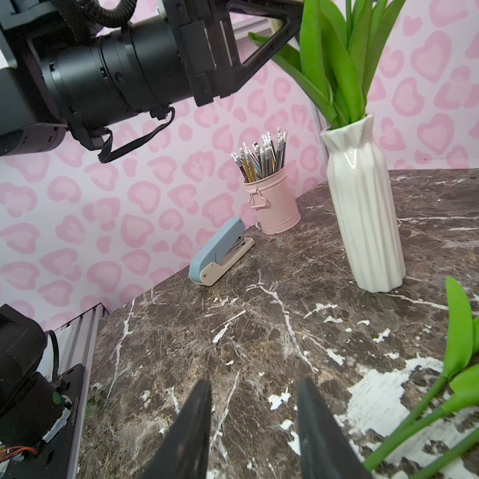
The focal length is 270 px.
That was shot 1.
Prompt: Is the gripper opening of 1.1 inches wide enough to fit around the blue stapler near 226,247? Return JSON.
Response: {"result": false}

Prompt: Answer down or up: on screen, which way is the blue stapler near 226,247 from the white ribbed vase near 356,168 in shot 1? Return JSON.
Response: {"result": "down"}

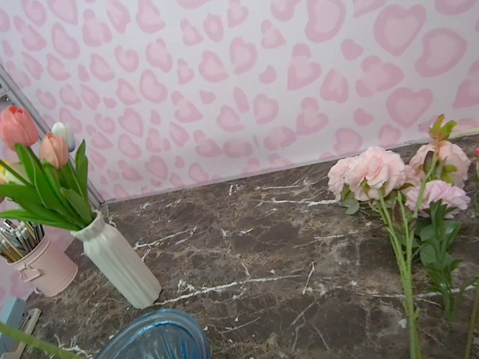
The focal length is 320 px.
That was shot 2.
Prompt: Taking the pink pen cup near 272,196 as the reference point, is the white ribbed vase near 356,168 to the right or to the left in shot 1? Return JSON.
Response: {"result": "right"}

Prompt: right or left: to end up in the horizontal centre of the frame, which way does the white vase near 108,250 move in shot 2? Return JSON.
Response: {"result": "right"}

